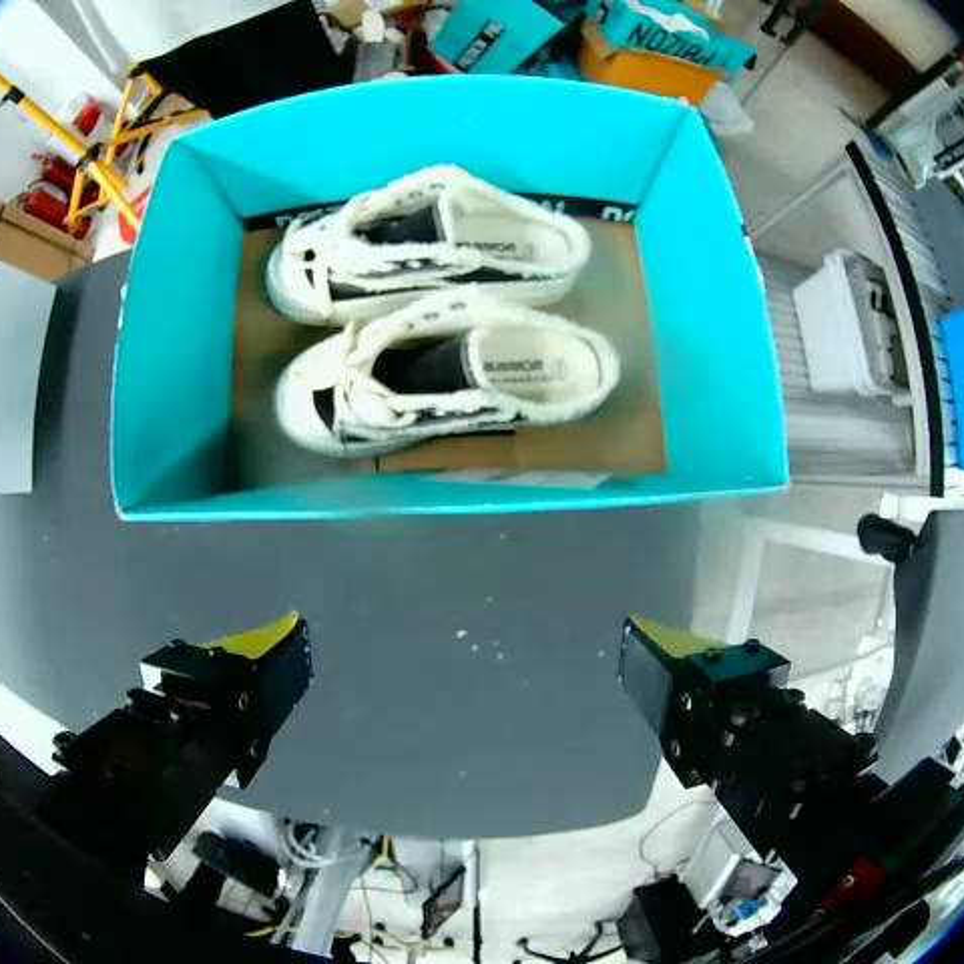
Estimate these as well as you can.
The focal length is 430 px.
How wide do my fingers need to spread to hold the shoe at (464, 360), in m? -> 0.089 metres
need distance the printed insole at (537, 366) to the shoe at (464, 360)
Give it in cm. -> 8.2 centimetres
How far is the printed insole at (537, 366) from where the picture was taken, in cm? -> 31.5 centimetres
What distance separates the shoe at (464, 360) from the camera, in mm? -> 255 millimetres
